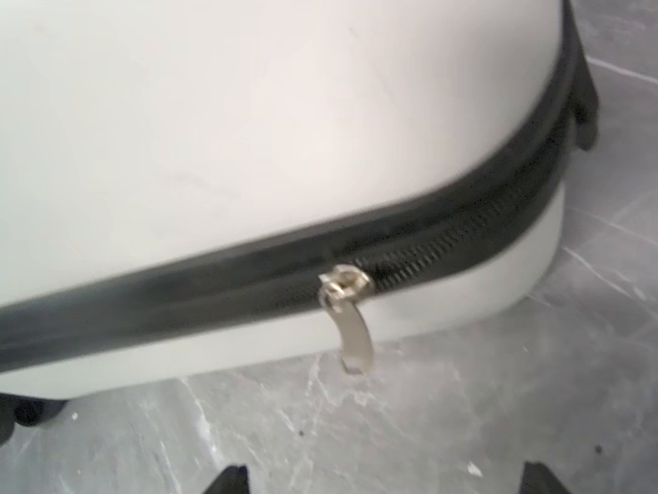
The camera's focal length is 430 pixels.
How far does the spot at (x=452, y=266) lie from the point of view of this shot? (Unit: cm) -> 10.9 cm
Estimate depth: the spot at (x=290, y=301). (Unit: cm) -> 12.3 cm
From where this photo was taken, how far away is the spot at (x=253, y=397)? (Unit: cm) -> 25.3 cm
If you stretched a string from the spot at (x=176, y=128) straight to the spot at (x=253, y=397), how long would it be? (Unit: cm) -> 19.7 cm
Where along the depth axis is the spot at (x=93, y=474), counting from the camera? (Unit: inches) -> 11.7 in
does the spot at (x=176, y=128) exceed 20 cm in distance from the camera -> no
